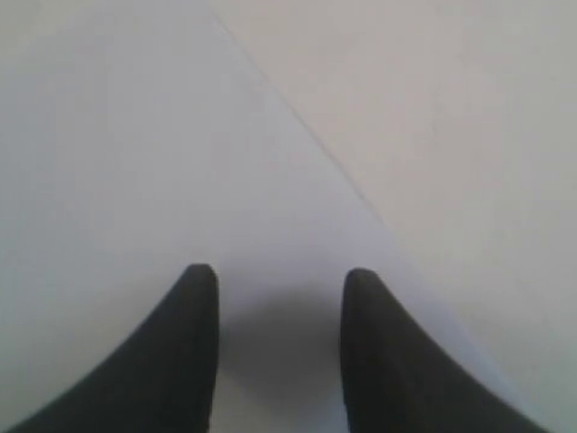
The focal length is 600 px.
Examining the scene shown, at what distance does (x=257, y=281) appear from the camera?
0.124m

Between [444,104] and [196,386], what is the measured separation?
0.252 feet

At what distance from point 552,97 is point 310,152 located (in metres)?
0.052

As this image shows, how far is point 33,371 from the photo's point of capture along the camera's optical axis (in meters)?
0.123

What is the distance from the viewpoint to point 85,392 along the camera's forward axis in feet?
0.249

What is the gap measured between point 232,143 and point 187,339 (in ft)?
0.170

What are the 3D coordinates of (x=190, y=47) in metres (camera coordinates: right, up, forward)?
(-0.022, 0.037, 0.131)

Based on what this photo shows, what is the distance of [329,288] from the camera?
0.406 feet

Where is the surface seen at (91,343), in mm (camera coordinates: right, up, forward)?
(-40, -26, 123)

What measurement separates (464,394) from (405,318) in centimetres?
2.2

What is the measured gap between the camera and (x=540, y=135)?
0.126 m

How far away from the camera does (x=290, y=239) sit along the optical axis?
0.125m

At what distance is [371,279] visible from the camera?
0.114 m

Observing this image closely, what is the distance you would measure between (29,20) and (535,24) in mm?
111

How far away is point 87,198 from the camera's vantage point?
0.420 feet

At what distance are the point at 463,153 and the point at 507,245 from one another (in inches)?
0.83

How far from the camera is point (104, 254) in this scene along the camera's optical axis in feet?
0.414

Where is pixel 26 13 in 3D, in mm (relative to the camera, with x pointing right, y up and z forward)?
(-58, 45, 131)

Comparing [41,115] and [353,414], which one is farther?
[41,115]

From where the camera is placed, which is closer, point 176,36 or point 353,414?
point 353,414
